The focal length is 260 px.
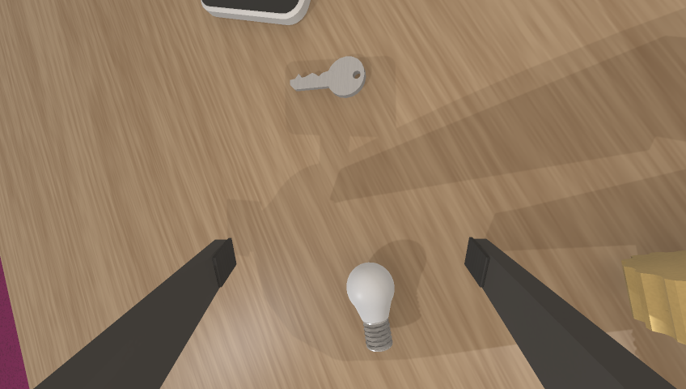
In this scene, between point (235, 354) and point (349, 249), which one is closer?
point (349, 249)

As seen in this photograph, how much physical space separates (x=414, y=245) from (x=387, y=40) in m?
0.101

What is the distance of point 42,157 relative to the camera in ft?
0.721

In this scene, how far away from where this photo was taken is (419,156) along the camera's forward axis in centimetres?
12.2

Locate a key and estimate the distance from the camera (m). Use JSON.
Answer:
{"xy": [335, 79], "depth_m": 0.133}

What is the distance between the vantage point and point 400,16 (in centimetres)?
12.7

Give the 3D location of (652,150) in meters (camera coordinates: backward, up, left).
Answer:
(-0.096, 0.016, -0.114)

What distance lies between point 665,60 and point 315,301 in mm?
175

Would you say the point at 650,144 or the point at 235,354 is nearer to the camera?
the point at 650,144

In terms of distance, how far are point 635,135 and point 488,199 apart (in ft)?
0.180

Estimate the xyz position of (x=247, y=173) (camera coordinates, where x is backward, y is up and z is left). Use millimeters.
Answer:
(-153, 13, 56)

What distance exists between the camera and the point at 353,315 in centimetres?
13.0

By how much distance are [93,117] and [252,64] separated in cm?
14.6

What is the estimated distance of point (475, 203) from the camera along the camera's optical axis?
114 mm

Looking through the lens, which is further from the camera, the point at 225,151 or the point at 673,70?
the point at 225,151

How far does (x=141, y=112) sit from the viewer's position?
18.3 cm

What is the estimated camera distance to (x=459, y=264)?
0.116 metres

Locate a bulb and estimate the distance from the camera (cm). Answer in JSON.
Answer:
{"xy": [373, 302], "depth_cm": 10.7}

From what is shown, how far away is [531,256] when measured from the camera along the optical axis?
0.107 metres
